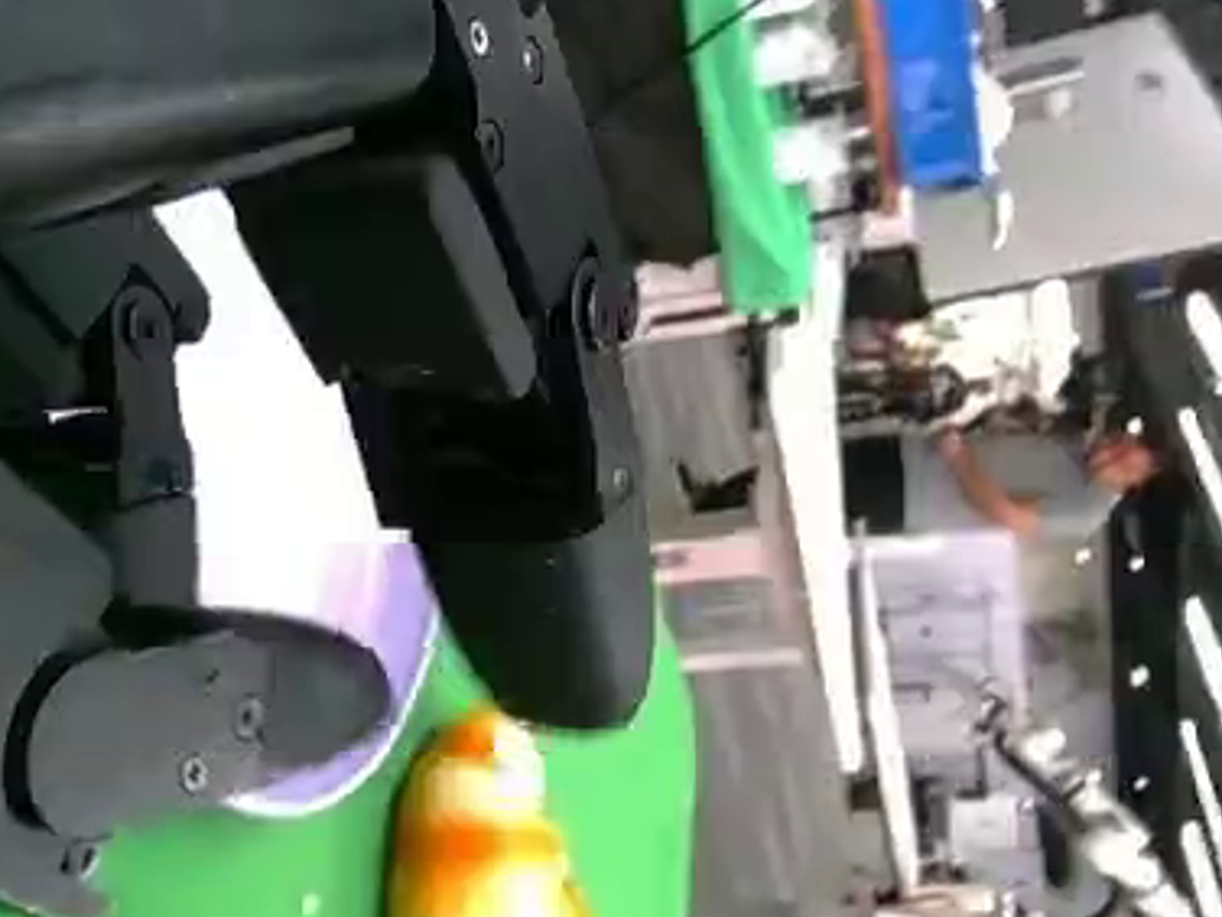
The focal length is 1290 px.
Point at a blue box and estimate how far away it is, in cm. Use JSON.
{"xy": [921, 47], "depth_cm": 113.2}
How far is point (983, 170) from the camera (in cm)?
115.3
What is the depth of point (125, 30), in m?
0.069
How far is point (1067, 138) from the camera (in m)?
1.550
